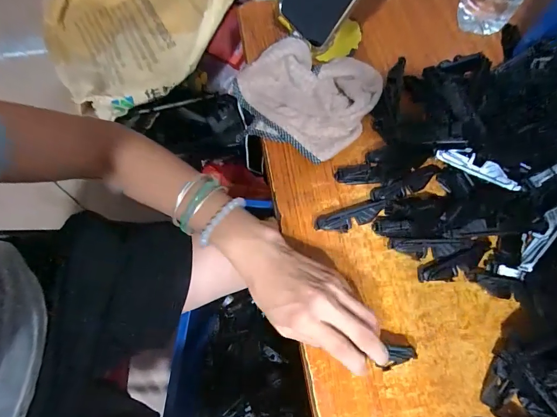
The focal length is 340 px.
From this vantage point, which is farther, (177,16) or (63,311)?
(177,16)

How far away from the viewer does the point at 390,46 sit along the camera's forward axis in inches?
19.05

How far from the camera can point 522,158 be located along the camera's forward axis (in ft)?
1.115

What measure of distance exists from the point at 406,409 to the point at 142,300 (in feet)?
1.158

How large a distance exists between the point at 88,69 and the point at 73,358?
0.649 metres

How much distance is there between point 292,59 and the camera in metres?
0.379

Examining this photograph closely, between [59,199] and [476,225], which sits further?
[59,199]

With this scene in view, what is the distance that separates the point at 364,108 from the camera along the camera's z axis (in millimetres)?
374

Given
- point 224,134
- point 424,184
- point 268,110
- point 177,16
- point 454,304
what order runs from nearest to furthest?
point 454,304, point 424,184, point 268,110, point 224,134, point 177,16

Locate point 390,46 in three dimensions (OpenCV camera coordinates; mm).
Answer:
(157, -227, 484)

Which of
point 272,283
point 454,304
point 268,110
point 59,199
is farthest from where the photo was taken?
point 59,199

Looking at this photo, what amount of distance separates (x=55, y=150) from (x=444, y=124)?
0.376 meters

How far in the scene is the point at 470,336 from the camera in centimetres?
31.7

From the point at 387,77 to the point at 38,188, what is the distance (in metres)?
0.987

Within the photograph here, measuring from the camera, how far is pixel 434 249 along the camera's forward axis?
1.108 feet

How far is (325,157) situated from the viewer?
0.370 m

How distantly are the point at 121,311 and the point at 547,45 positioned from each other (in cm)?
60.1

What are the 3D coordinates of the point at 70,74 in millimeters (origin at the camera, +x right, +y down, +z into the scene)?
(-478, -310, 786)

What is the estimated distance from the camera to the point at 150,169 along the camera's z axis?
32.3cm

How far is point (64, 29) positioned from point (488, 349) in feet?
3.483

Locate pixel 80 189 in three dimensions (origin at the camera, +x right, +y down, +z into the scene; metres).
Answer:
(-0.550, -0.053, 0.943)

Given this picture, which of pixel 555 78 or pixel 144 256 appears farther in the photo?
pixel 144 256

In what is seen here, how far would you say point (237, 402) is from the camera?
2.387ft
